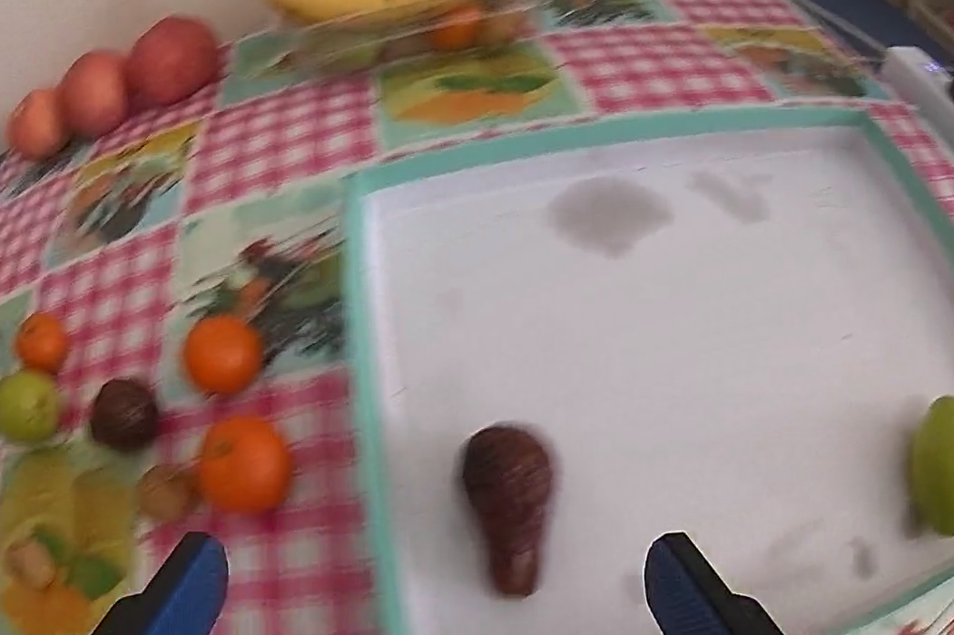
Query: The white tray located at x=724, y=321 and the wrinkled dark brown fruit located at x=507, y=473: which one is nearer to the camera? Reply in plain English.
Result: Comparing the white tray located at x=724, y=321 and the wrinkled dark brown fruit located at x=507, y=473, the smaller distance from the camera belongs to the wrinkled dark brown fruit.
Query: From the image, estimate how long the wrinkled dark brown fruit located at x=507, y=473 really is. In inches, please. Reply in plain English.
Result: The estimated length of the wrinkled dark brown fruit located at x=507, y=473 is 2 in.
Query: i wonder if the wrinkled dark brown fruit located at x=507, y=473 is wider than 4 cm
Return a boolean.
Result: False
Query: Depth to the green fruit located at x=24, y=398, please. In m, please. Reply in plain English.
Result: Looking through the camera, the green fruit located at x=24, y=398 is about 0.23 m away.
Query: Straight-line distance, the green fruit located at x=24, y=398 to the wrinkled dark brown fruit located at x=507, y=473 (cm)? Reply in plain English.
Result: A straight line from the green fruit located at x=24, y=398 to the wrinkled dark brown fruit located at x=507, y=473 would be 24 cm long.
